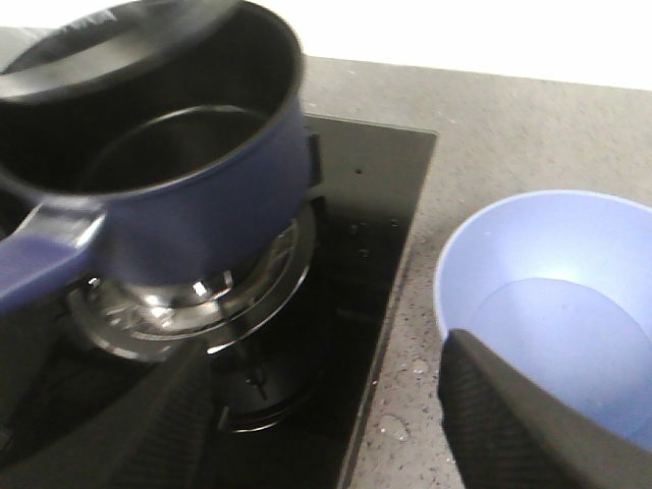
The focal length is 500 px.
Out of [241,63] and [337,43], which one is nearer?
[241,63]

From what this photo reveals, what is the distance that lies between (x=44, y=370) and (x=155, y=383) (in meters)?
0.275

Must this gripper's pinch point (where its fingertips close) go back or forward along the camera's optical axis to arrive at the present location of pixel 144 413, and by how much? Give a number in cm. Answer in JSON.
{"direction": "back", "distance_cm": 3.7}

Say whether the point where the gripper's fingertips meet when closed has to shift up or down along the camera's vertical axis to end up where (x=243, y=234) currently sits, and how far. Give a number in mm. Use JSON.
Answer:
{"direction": "up", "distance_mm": 31}

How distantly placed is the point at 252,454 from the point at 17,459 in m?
0.133

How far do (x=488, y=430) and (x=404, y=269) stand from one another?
0.262m

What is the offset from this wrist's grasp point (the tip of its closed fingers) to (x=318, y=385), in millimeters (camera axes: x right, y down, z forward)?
(-7, 57, 176)

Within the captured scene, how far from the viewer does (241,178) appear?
0.234 metres

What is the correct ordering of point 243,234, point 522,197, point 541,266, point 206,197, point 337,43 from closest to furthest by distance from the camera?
point 206,197 → point 243,234 → point 522,197 → point 541,266 → point 337,43

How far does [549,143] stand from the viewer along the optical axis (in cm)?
41.5

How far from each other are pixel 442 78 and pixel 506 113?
7.6cm

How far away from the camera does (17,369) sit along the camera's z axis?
1.037ft

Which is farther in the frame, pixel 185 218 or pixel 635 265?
pixel 635 265

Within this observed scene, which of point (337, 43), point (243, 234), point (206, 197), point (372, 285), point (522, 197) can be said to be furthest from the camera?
point (337, 43)

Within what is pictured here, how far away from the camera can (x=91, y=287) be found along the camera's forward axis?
33.9 cm

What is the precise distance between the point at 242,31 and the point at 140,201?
15.2 cm

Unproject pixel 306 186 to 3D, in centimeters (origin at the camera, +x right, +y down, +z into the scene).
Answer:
(-1.4, -2.8, 29.4)

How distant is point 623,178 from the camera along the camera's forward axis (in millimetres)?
382

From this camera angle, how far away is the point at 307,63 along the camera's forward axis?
1.718ft

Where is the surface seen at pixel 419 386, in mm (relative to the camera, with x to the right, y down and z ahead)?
(53, 90, 294)

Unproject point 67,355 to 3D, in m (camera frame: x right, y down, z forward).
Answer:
(-0.166, 0.077, 0.319)

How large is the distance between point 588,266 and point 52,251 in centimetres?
28.5

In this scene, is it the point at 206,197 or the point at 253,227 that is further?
the point at 253,227

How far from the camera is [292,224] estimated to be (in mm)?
363

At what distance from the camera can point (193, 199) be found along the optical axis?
22.3cm

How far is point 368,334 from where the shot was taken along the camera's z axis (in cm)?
31.3

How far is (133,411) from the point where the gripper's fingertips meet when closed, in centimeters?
4.9
